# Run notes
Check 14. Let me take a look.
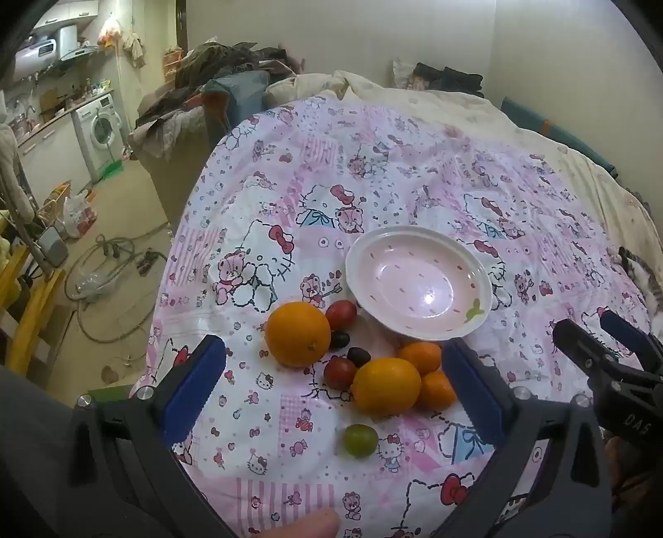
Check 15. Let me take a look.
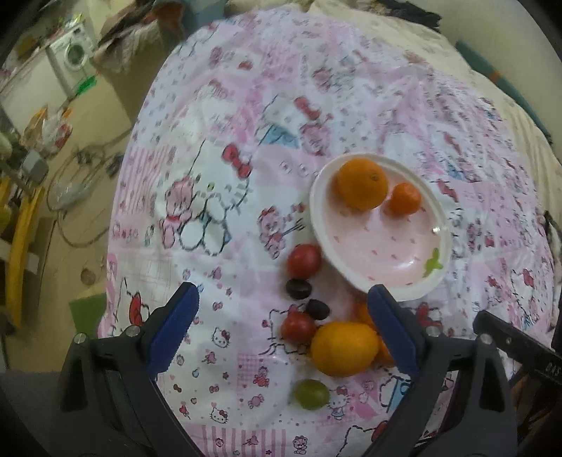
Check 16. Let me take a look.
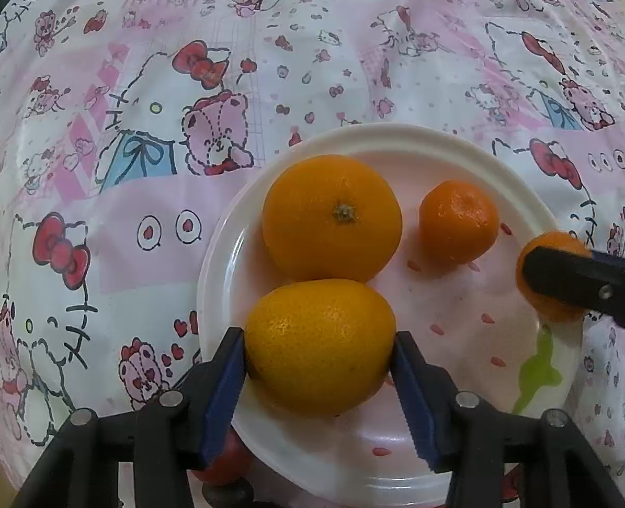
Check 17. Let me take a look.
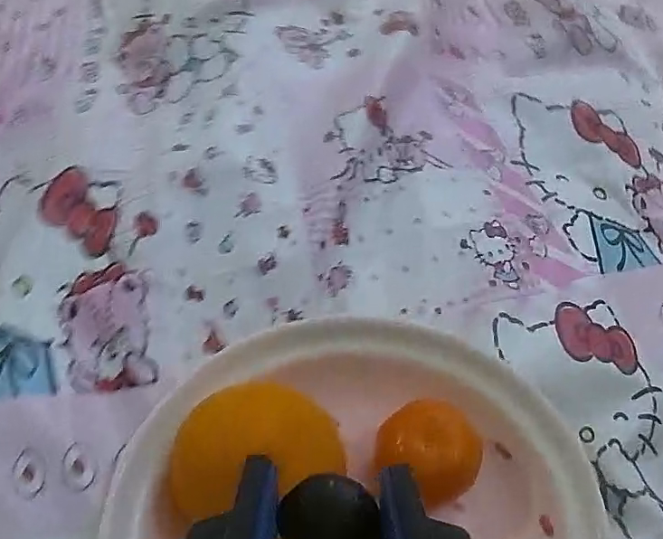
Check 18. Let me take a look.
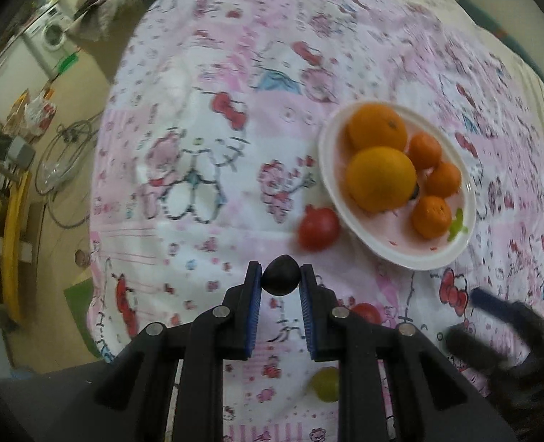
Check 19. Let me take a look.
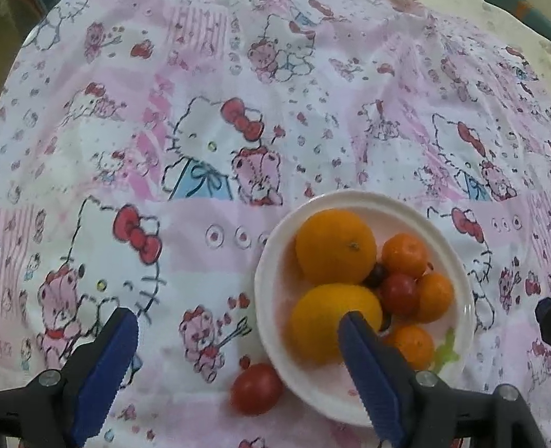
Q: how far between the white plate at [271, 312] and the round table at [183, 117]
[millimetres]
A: approx 203 millimetres
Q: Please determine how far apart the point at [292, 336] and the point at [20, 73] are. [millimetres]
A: ~363 millimetres
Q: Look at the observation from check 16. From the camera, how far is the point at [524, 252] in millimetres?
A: Somewhere near 118 millimetres.
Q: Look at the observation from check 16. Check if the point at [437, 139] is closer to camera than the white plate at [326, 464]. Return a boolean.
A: False
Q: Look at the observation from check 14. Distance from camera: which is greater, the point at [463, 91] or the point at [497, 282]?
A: The point at [463, 91] is more distant.
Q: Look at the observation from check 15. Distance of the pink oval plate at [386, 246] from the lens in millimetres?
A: About 240 millimetres from the camera.
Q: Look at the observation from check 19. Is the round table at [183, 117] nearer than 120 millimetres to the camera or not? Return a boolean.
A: False
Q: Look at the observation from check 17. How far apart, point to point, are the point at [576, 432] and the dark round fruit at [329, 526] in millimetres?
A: About 172 millimetres, straight-line.
